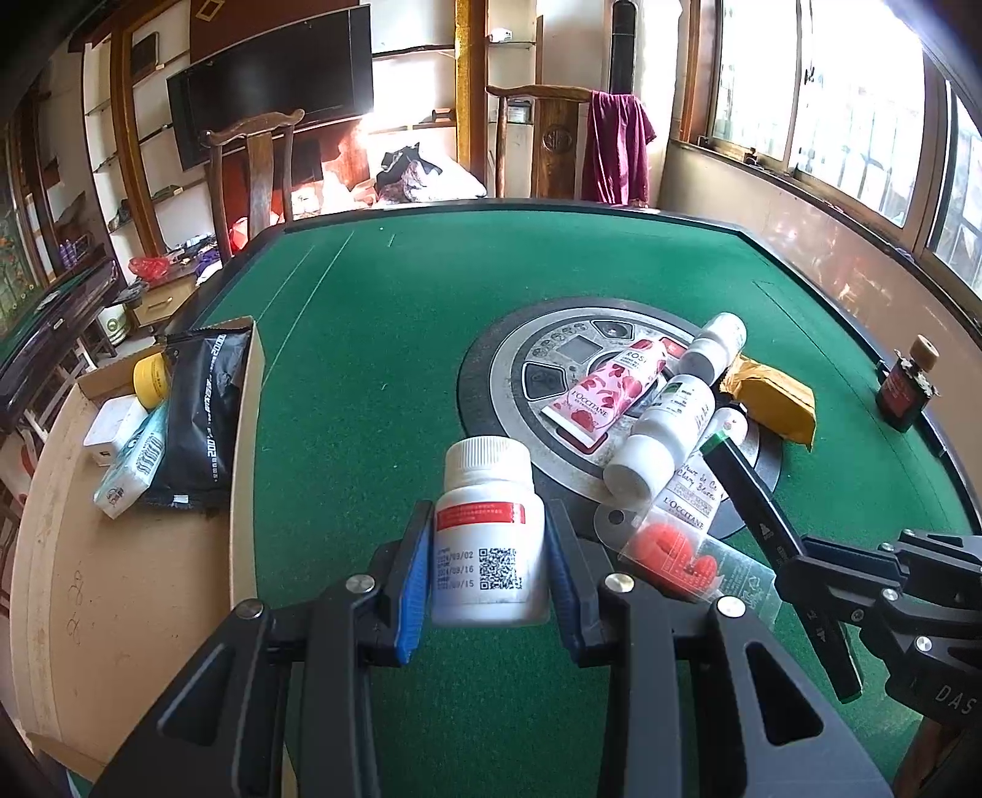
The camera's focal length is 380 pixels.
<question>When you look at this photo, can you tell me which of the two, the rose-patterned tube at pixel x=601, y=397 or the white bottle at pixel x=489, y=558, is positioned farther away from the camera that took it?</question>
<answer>The rose-patterned tube.</answer>
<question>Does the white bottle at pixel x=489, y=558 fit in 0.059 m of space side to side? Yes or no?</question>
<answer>Yes.</answer>
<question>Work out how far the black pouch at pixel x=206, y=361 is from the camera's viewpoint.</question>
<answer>18.2 cm.</answer>
